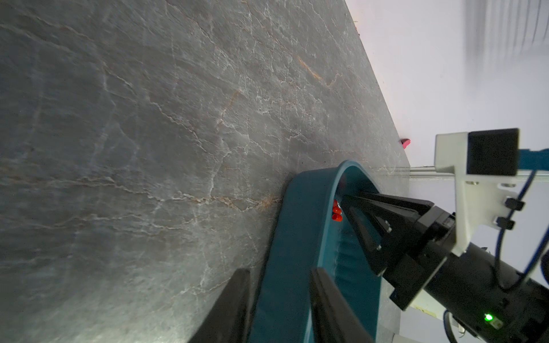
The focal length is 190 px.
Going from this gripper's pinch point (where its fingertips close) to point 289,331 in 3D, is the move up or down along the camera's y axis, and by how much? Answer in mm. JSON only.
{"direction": "down", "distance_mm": 63}

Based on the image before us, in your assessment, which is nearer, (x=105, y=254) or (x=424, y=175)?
(x=105, y=254)

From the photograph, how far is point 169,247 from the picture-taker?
0.13 m

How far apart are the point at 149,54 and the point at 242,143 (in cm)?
8.7

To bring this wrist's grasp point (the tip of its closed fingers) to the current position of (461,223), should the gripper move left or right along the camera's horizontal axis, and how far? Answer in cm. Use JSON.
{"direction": "right", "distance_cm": 13.9}

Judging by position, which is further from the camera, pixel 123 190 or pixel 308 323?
pixel 308 323

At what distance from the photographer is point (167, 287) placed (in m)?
0.13

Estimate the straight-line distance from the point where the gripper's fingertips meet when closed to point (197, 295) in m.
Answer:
0.09

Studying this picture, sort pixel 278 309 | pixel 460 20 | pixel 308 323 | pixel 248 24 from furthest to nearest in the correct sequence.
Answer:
1. pixel 460 20
2. pixel 248 24
3. pixel 278 309
4. pixel 308 323

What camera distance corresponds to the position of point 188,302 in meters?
0.14

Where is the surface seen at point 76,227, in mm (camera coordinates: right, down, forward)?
(-104, 28, 100)

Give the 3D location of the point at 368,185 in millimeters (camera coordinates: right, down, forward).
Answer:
(110, 19, 231)

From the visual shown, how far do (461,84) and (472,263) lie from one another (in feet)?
1.61

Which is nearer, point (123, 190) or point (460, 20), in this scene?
point (123, 190)

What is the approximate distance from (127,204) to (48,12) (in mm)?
96

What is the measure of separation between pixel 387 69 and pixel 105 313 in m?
0.59

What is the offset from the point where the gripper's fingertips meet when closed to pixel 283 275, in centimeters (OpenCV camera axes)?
(0.6, 3.6, 7.2)

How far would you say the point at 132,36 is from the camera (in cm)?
11.8

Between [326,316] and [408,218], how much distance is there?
0.14m

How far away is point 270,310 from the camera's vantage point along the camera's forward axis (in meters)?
0.16

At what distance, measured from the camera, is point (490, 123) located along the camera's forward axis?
1.725 feet

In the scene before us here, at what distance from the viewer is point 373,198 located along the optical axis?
219 millimetres

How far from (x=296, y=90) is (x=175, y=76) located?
141mm

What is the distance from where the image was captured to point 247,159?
7.07 inches

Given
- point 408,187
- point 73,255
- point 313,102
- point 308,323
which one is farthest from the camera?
point 408,187

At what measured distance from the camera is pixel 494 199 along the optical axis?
0.454 ft

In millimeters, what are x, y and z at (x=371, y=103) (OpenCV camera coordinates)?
(214, -139, 434)
